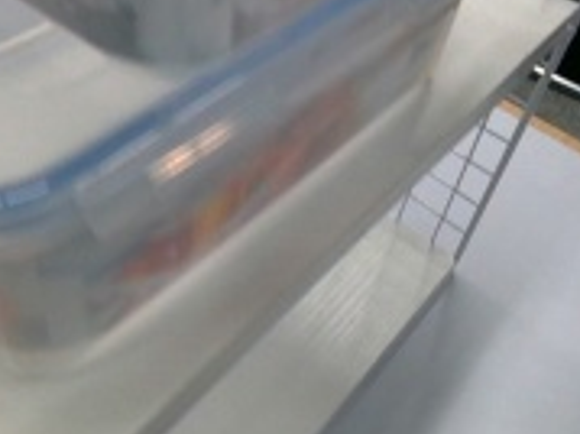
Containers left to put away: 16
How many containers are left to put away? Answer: There are 16 containers left to put away.
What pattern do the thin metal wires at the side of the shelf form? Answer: A grid
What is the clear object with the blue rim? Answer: A plastic container
Less than 2.6 in from the camera: is that where the white shelf board at <40, 432> is? Answer yes or no. Answer: No.
i need the depth for the blue-rimmed lid at <89, 140> Answer: 4.9 in.
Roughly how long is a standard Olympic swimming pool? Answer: 50 metres
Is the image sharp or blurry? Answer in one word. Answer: Blurry
Depth estimate for the surface at <503, 351>, please. Answer: 16.7 in.
